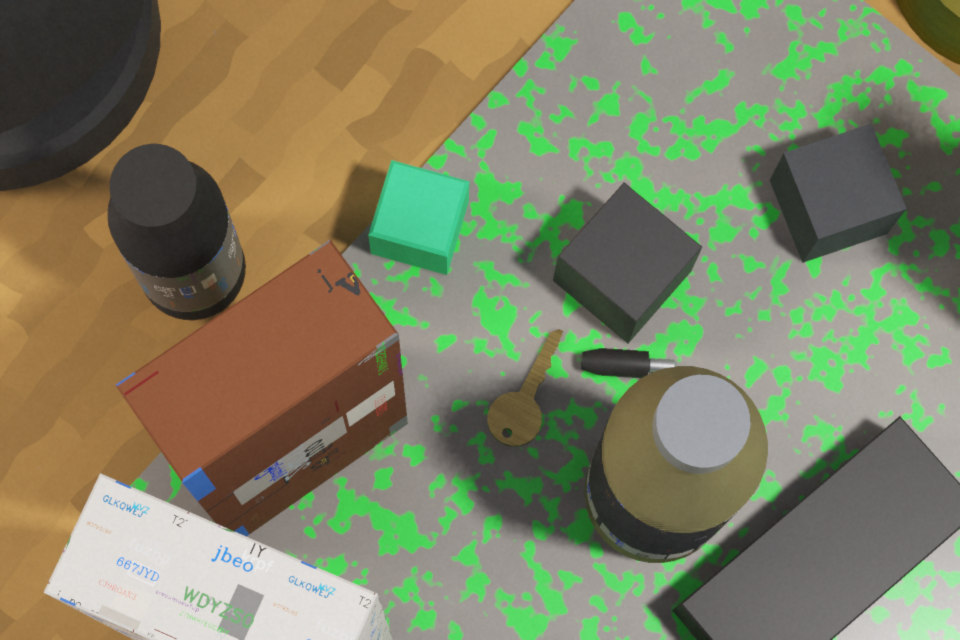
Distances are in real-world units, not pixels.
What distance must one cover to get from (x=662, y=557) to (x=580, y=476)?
4.9 cm

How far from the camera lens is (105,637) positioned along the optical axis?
0.804 meters

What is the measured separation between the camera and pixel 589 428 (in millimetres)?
822

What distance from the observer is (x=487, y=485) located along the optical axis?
2.679 ft

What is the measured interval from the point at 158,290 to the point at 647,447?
21.0 cm

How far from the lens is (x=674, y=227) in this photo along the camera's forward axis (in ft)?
2.626

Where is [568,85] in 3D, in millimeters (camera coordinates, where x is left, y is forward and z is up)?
(-36, 854, 96)

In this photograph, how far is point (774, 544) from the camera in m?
0.785

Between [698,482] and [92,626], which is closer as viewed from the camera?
[698,482]

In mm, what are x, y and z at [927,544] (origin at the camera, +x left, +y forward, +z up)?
(-168, 786, -84)

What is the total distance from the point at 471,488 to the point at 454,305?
0.242 feet

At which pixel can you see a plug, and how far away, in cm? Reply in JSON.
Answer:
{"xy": [622, 362], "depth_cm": 81.7}

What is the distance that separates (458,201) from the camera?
809mm

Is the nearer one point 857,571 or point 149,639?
point 149,639

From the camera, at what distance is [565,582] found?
2.653 ft

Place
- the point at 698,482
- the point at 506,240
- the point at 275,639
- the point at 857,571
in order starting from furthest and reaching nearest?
the point at 506,240 → the point at 857,571 → the point at 698,482 → the point at 275,639

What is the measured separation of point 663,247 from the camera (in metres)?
0.799

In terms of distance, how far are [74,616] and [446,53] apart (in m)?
0.270
